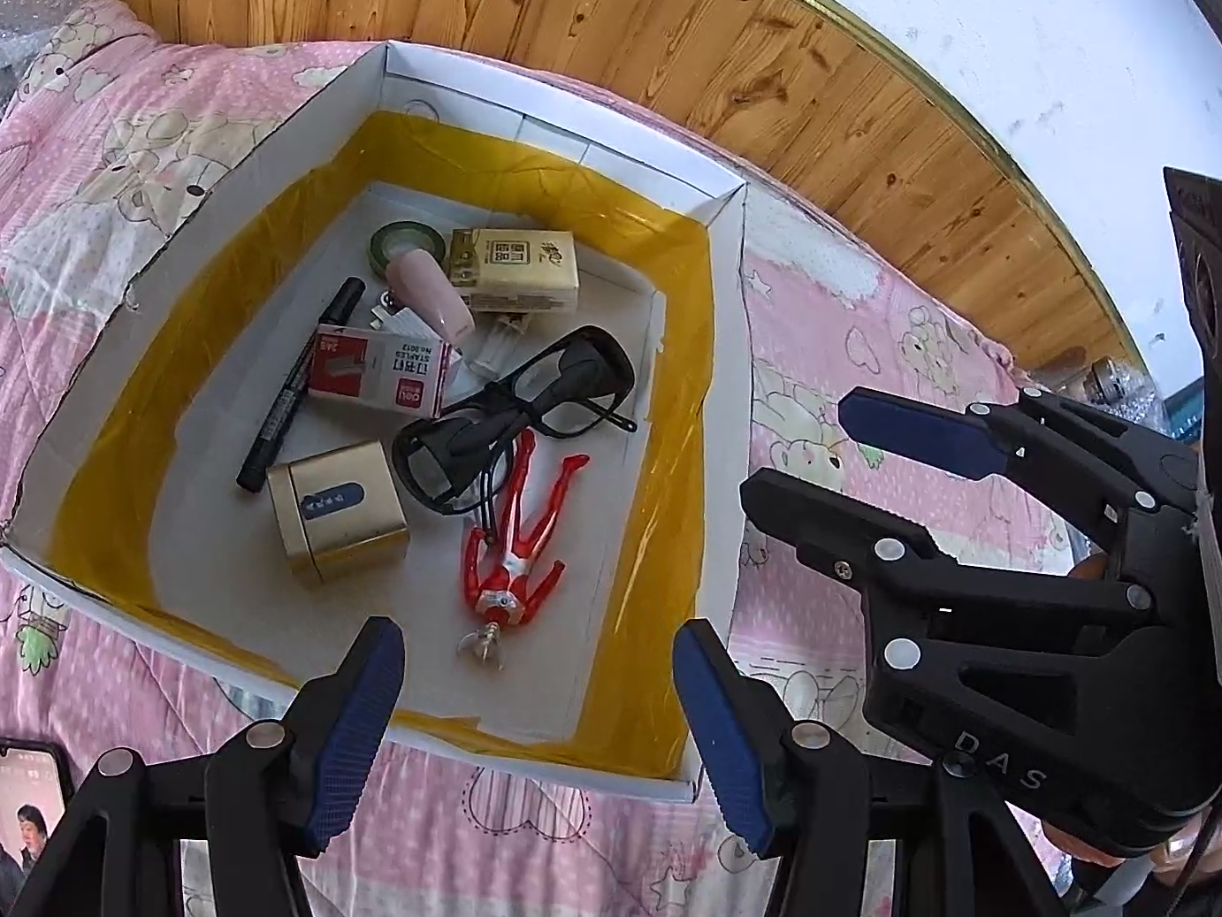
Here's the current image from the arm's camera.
Input: Turning the image 90 degrees counterclockwise, in which half would the gold tin @ (339, 518) land, bottom or top?
Output: Bottom
Input: Would the test x < width / 2 evaluate to true for the gold tin @ (339, 518)?
Output: Yes
